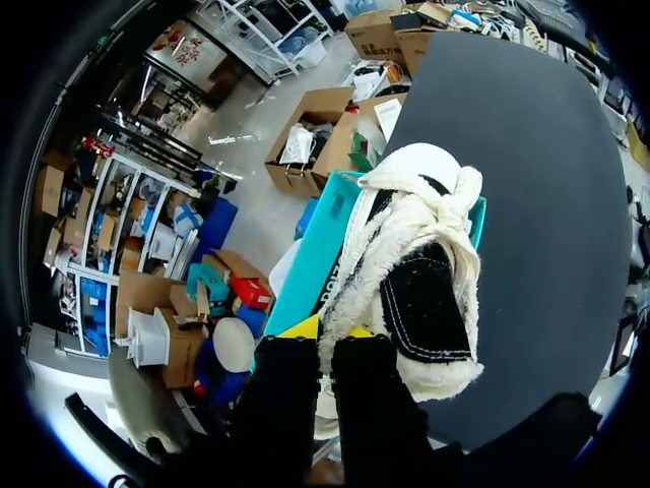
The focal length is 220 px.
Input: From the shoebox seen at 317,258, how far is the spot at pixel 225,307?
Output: About 1.27 meters
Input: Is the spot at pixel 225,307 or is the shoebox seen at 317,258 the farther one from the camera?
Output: The spot at pixel 225,307
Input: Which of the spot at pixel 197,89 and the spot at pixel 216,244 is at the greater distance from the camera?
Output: The spot at pixel 197,89
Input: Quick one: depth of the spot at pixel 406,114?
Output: About 0.43 meters
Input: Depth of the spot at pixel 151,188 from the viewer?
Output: About 1.52 meters
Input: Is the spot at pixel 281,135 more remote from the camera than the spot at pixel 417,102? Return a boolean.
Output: True
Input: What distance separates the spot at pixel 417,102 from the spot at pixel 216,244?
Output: About 1.99 meters
